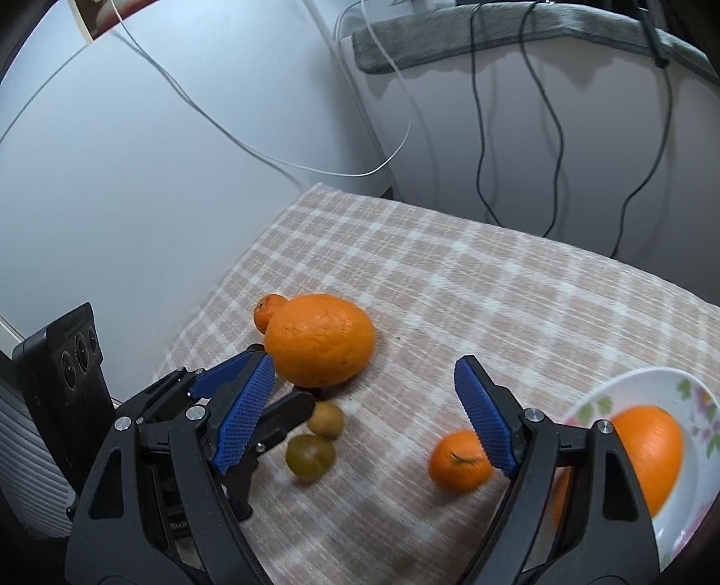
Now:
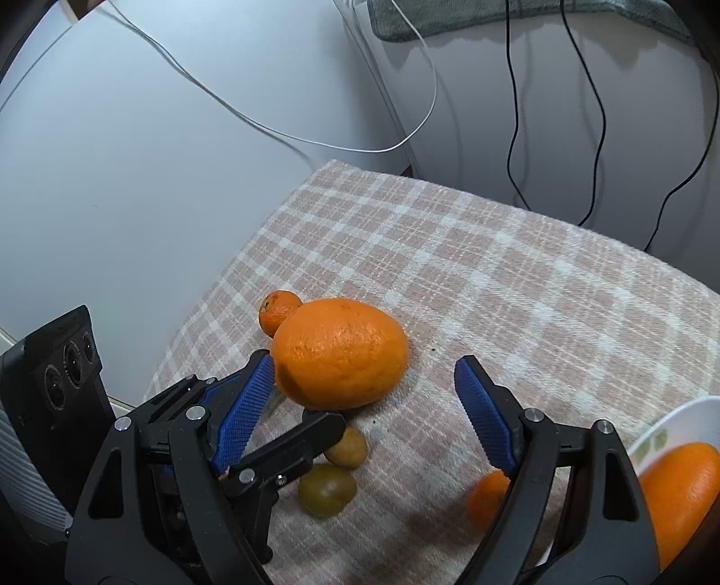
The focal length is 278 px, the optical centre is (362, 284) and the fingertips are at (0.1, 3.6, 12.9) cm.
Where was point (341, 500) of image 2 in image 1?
[320, 462]
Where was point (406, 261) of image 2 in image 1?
[377, 269]
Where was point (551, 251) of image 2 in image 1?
[502, 256]
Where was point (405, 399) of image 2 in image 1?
[375, 379]
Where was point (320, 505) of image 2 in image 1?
[302, 466]
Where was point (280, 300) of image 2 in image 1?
[271, 301]
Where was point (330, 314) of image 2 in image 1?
[312, 305]
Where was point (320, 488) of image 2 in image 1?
[302, 451]
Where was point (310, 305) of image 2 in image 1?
[295, 300]
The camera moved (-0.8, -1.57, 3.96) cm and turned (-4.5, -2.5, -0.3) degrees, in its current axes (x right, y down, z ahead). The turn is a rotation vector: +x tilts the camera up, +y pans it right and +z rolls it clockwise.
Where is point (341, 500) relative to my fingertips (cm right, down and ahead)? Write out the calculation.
Same point in image 1: (320, 462)
Lens distortion: too large to triangulate
Estimated depth ≈ 11.4 cm
Right of the camera ≈ -1.1 cm
Down from the camera ≈ 11.5 cm
From the fingertips = (right, down, depth) - fingertips = (-1.1, 11.5, 11.4) - (0.1, 3.6, 12.9) = (-1.2, 7.9, -1.5) cm
Would closing now pinch that exact spot? no
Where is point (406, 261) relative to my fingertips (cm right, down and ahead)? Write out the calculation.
Same point in image 1: (377, 269)
Lens distortion: small
Corrected for the turn = (377, 269) rotated by (4.5, 2.5, 0.3) degrees = (390, 247)
Disparity in x = 390 - 406 = -16 px
Pixels from centre = 390 - 362 = 28 px
Depth = (focal length · move right - pixels from centre · move ahead) / disparity = (278 · (-0.8) - 28 · 3.96) / (-16) = (-222.4 - 110.88) / (-16) = -333.28 / (-16) = 20.8 cm
Right of the camera = (x - centre x) · depth / focal length = (406 - 362) · 20.8 / 278 = 3.3 cm
Down from the camera = (y - centre y) · depth / focal length = (261 - 284) · 20.8 / 278 = -1.7 cm
From the fingertips = (right, down, depth) - fingertips = (3.3, -1.7, 20.8) - (0.1, 3.6, 12.9) = (3.2, -5.3, 7.9) cm
Would closing now pinch that exact spot? no
